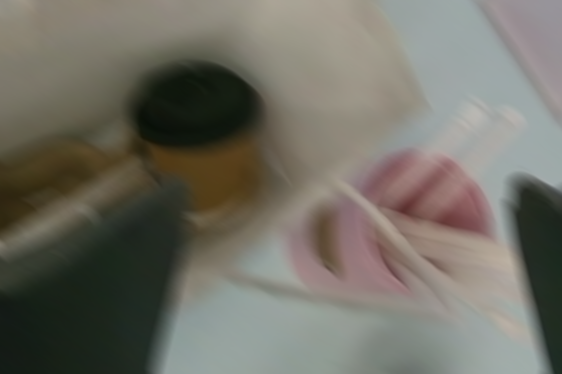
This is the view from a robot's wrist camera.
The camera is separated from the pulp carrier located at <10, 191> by thirty-nine centimetres.
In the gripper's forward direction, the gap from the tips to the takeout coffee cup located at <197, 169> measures fourteen centimetres.
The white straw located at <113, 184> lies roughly thirty-two centimetres from the fingertips.
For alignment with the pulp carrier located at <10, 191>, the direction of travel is left.
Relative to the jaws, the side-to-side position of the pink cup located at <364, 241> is one centimetre to the right.
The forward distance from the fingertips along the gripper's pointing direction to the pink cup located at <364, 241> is nine centimetres.
